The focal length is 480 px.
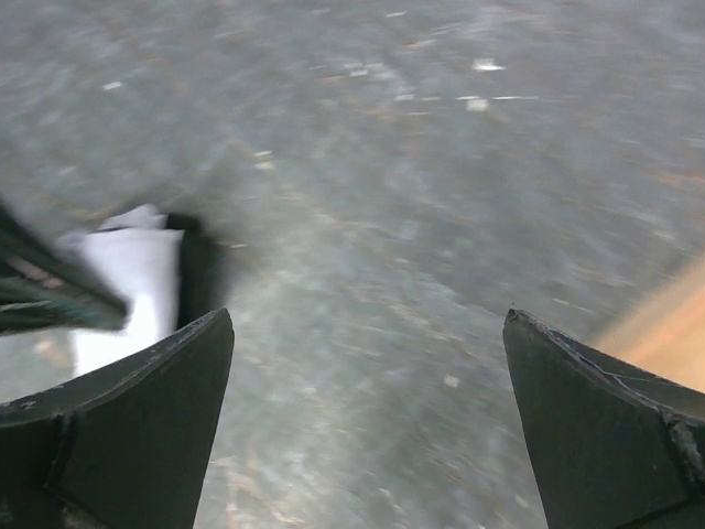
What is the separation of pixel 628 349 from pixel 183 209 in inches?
9.70

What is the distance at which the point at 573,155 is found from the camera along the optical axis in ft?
0.871

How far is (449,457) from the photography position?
25.2 cm

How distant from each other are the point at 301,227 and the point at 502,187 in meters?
0.117

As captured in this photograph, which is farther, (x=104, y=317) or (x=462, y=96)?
(x=462, y=96)

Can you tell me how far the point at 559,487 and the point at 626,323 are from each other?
0.174 metres

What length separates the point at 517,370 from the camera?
0.135m

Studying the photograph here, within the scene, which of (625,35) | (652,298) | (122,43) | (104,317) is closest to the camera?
(104,317)

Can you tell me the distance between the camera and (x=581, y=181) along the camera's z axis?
0.263 m

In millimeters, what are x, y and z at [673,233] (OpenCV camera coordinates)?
(178, -17, 255)

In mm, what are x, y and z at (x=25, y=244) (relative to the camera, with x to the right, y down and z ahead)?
(-133, -8, 199)

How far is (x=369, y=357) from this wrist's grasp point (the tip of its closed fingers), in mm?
118

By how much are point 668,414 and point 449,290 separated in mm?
194

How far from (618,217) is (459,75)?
122 millimetres

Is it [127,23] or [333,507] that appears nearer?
[333,507]

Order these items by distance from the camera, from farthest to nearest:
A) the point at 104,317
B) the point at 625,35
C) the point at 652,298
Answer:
1. the point at 625,35
2. the point at 652,298
3. the point at 104,317

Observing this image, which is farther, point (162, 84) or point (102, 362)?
point (162, 84)

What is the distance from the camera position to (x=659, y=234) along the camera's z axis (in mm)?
256

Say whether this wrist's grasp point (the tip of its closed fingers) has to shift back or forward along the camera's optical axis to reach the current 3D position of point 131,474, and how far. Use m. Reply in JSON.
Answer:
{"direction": "back", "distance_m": 0.061}

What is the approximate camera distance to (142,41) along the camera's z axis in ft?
0.984

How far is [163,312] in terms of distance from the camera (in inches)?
9.62

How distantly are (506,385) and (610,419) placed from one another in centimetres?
18.0

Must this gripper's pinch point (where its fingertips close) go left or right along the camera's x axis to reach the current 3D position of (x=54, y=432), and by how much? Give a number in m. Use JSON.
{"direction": "left", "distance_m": 0.047}

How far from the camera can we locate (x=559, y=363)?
10.4 cm

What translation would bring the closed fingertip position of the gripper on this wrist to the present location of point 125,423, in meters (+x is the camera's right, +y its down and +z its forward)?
(-0.046, 0.011, -0.063)

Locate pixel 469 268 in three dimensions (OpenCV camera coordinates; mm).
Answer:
(66, 2, 263)

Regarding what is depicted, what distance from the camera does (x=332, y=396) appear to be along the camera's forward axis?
0.859 ft
